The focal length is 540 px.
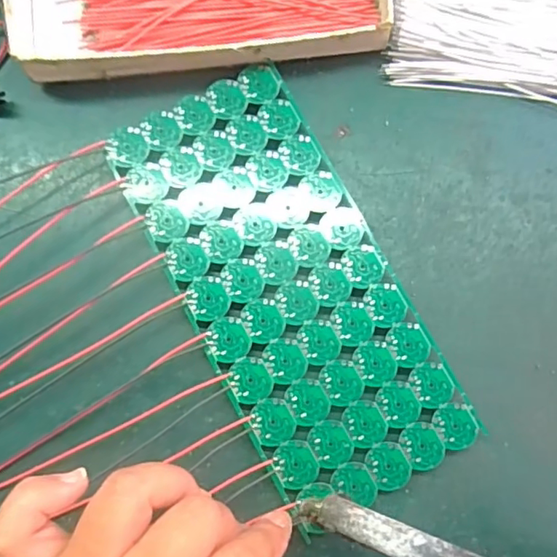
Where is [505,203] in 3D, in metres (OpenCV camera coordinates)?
(0.120, -0.040, 0.276)

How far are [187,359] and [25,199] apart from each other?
0.115m

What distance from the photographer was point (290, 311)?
26.2cm

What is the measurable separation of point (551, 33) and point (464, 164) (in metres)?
0.085

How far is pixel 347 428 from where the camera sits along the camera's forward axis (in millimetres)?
248

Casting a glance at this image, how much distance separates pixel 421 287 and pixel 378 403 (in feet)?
0.207

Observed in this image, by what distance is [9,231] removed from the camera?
28.6cm

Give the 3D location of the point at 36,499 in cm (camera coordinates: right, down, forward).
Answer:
(-8.4, 7.7, 19.5)

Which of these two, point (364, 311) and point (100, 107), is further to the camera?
point (100, 107)

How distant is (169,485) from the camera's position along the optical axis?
0.684ft

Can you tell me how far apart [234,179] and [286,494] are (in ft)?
0.505

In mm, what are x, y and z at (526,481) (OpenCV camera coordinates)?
(120, 99, 246)

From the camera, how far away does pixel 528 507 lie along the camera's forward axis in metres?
0.244

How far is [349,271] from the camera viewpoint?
0.867 feet

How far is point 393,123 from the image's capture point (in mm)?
289

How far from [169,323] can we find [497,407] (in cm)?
16.7

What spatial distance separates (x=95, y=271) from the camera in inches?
11.06

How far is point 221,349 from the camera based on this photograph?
259 mm

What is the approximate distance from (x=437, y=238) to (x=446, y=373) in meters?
0.070
